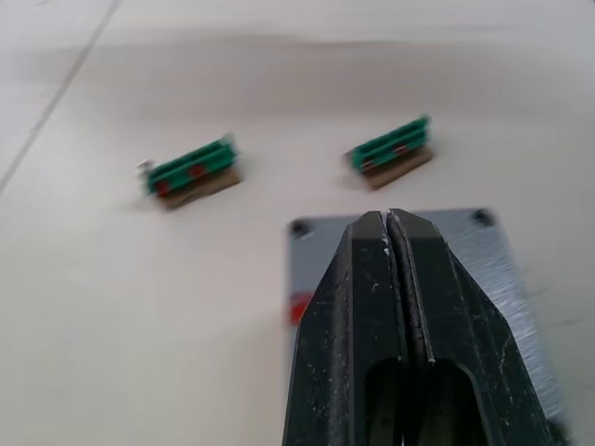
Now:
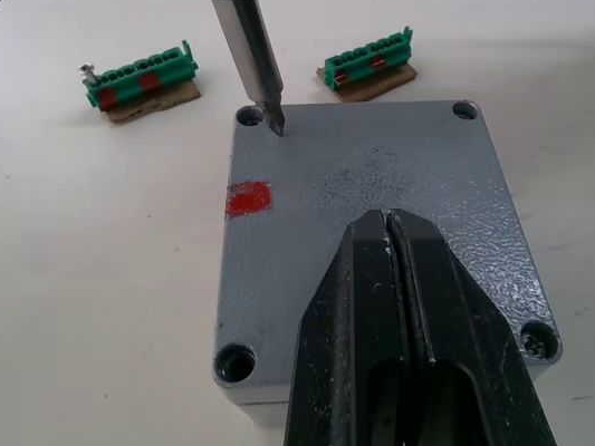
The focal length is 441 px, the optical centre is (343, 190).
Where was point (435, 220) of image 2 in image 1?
hidden
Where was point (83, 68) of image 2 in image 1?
[145, 163]
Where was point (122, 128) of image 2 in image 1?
[175, 213]
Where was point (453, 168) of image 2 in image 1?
[472, 270]
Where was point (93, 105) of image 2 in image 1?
[149, 193]
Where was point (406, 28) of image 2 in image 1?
[425, 115]
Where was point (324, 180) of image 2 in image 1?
hidden
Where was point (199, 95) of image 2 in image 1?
[239, 180]
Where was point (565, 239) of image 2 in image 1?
[573, 315]
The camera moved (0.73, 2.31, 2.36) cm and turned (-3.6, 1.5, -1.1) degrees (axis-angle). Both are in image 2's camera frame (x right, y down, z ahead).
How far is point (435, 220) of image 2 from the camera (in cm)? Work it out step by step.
Same point in image 1: hidden, so can't triangulate
Depth ~ 10.9 cm
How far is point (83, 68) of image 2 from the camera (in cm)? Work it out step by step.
Same point in image 1: (145, 163)
Lens distortion: small
Corrected for the turn = (145, 163) rotated by (3.6, -1.5, 1.1) degrees = (131, 131)
Shift in y = 131 - 68 = 63 px
Pixels from centre = 131 - 190 = -59 px
Depth = (focal length * move down - pixels from centre * move ahead) / shift = (441 * 2.31 - (-59) * 2.36) / 63 = (1018.71 - (-139.24)) / 63 = 1157.95 / 63 = 18.4 cm
